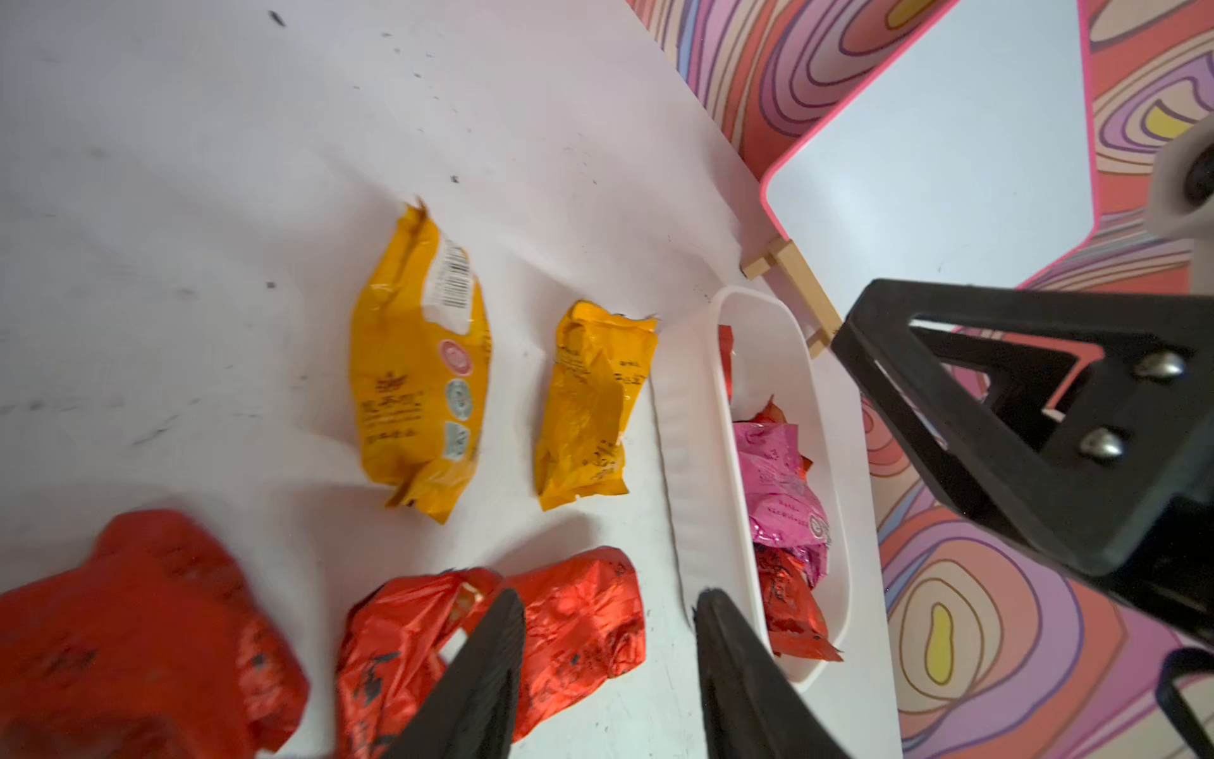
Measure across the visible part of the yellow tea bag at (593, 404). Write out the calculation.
True size ≈ 9.2 cm
Edges: (575, 498), (611, 314)
Size in the image = √((611 - 575)² + (498 - 314)²) = 187 px
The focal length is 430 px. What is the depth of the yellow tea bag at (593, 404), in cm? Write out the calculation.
Distance from the camera = focal length × true size / size in the image = 430 × 9.2 / 187 = 21.2 cm
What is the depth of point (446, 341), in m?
0.150
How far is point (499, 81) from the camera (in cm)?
26.6
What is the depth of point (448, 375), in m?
0.146
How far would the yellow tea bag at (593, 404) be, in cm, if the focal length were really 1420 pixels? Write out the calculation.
Distance from the camera = focal length × true size / size in the image = 1420 × 9.2 / 187 = 69.9 cm
